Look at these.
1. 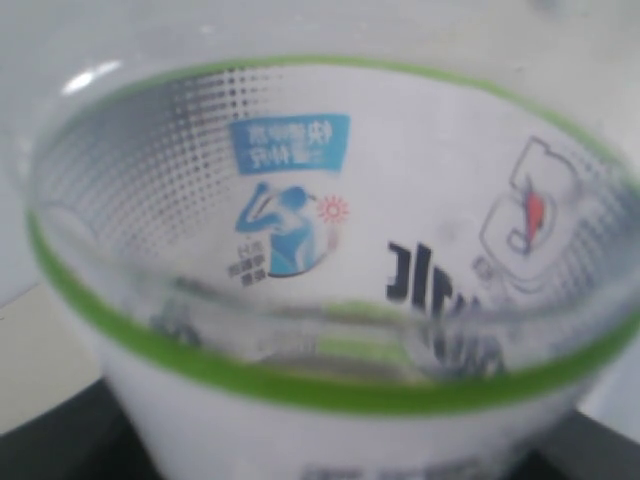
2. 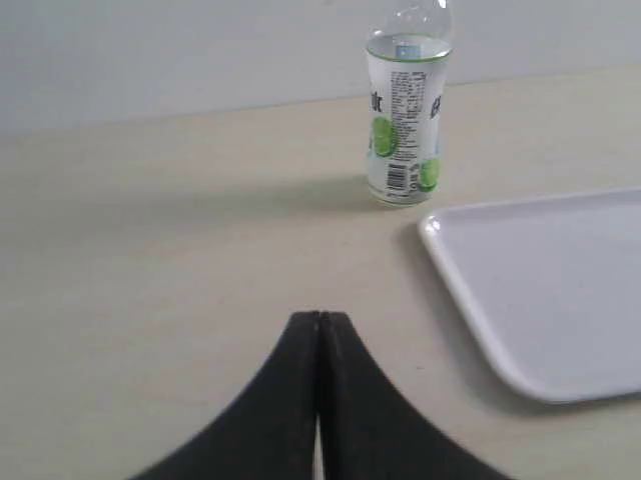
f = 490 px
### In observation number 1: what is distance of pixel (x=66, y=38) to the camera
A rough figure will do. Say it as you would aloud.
thirty centimetres

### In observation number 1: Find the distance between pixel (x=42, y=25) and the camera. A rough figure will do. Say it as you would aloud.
twenty-nine centimetres

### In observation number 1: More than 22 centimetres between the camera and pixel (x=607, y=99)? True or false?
true

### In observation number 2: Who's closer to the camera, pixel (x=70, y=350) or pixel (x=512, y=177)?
pixel (x=70, y=350)

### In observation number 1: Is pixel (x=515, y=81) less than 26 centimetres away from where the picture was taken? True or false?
false

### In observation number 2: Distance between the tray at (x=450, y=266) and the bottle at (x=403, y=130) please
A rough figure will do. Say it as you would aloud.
twelve centimetres

